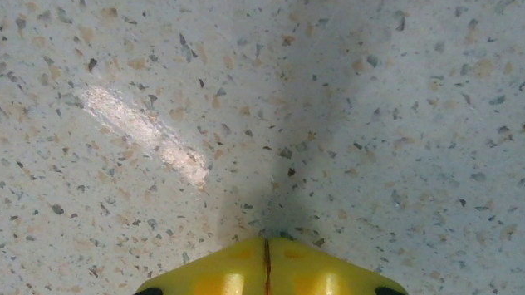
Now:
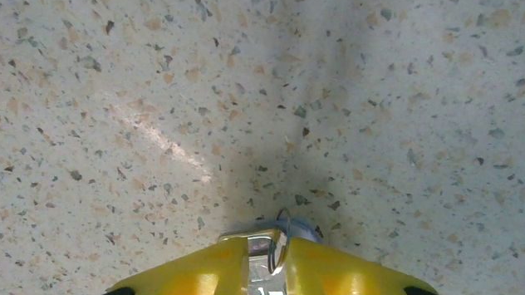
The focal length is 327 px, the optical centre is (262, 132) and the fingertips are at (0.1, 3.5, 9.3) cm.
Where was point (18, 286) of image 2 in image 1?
out of view
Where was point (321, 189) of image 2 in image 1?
[306, 227]
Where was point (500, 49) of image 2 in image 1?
[483, 98]
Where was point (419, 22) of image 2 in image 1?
[404, 70]
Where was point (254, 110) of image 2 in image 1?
[240, 150]
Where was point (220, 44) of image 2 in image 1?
[205, 85]
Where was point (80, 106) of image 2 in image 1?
[62, 142]
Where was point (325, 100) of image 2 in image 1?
[310, 142]
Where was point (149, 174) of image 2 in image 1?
[133, 209]
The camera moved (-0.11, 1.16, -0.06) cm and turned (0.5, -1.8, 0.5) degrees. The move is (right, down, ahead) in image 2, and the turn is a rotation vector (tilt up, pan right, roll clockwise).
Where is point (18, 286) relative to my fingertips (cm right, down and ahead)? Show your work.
In image 1: out of view, so can't triangulate
Depth by eye ≈ 12.0 cm
Right of the camera ≈ -9.1 cm
Down from the camera ≈ 5.7 cm
Offset = (right, down, depth) - fingertips = (-9.1, 5.7, 12.0) - (0.1, 3.5, 9.3) = (-9.2, 2.2, 2.7) cm
Between the fingers? no
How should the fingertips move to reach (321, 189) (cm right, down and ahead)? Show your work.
In image 1: (306, 227)
Lens distortion: small
With the camera's turn undone = (306, 227) rotated by (-0.5, 1.8, -0.5) degrees = (317, 230)
Disparity in y = 230 - 189 = 41 px
Pixels from centre = 230 - 132 = 98 px
Depth = (focal length × move down - pixels from centre × move ahead) / disparity = (327 × 1.16 - 98 × (-0.06)) / 41 = (379.32 - (-5.88)) / 41 = 385.2 / 41 = 9.4 cm
Right of the camera = (x - centre x) × depth / focal length = (321 - 262) × 9.4 / 327 = 1.7 cm
Down from the camera = (y - centre y) × depth / focal length = (189 - 132) × 9.4 / 327 = 1.6 cm
Offset = (right, down, depth) - fingertips = (1.7, 1.6, 9.4) - (0.1, 3.5, 9.3) = (1.6, -1.9, 0.1) cm
Between the fingers? maybe
